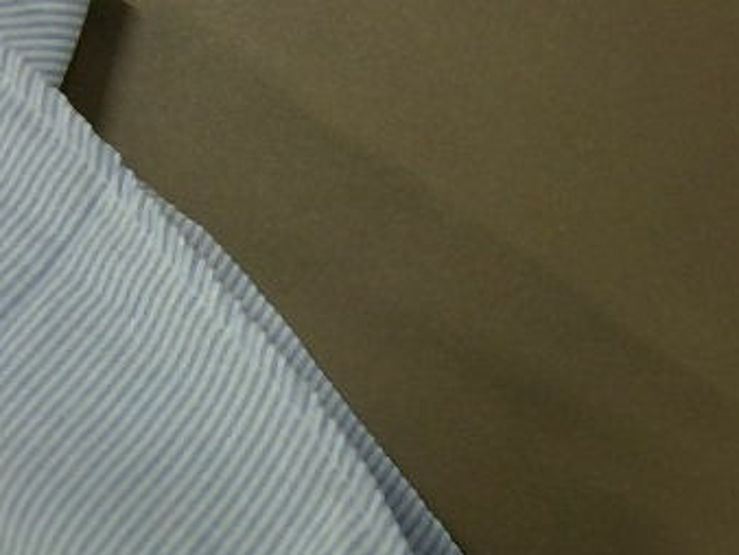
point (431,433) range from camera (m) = 0.20
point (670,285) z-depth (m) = 0.20
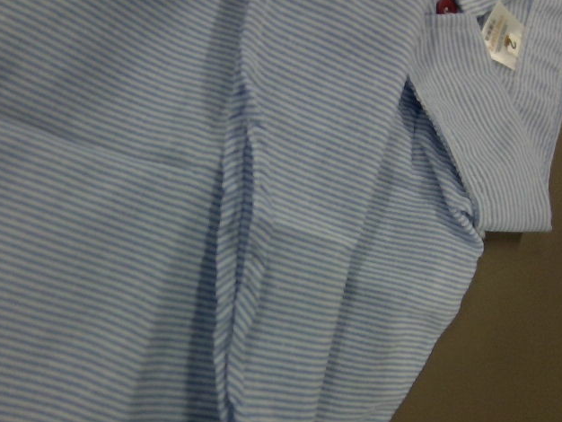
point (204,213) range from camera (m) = 0.14
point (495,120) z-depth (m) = 0.19
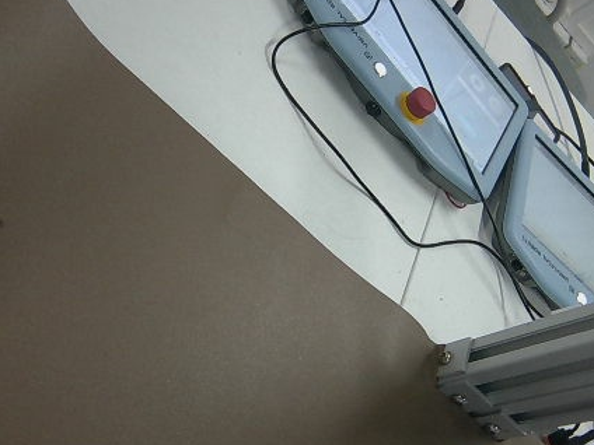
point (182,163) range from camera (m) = 0.35
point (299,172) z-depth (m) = 0.56
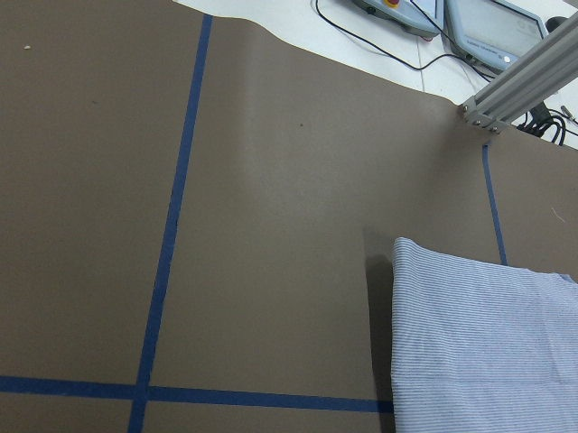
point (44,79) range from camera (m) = 0.37
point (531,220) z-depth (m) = 0.57
